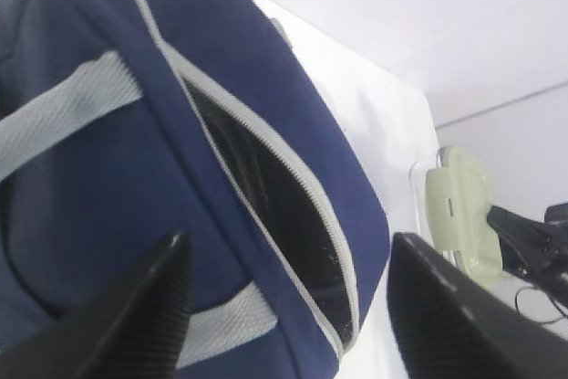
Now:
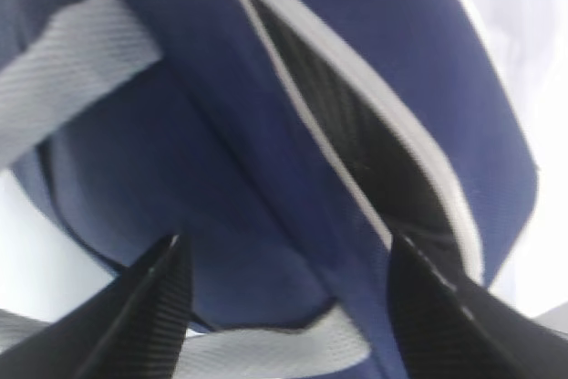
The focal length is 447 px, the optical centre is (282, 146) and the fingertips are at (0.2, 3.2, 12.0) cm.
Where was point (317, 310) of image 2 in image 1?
[236, 289]
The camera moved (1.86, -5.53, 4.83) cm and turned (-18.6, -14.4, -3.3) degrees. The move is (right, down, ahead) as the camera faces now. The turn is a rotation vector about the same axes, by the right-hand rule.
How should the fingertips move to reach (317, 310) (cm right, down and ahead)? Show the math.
In image 1: (236, 289)
Lens distortion: small
With the camera's turn undone = (236, 289) rotated by (18.6, 14.4, 3.3) degrees = (346, 139)
Parallax in y = 139 - 310 = -171 px
Pixels from centre = 139 - 146 = -7 px
Depth = (focal length * move down - pixels from centre * move ahead) / parallax = (447 * (-5.53) - (-7) * 4.83) / (-171) = (-2471.91 - (-33.81)) / (-171) = -2438.1 / (-171) = 14.3 cm
Right of the camera = (x - centre x) * depth / focal length = (317 - 282) * 14.3 / 447 = 1.1 cm
Down from the camera = (y - centre y) * depth / focal length = (310 - 146) * 14.3 / 447 = 5.2 cm
Offset = (right, down, depth) - fingertips = (1.1, 5.2, 14.3) - (0.2, 3.2, 12.0) = (0.9, 2.0, 2.3) cm
If I closed now, would that point be between the fingertips? no
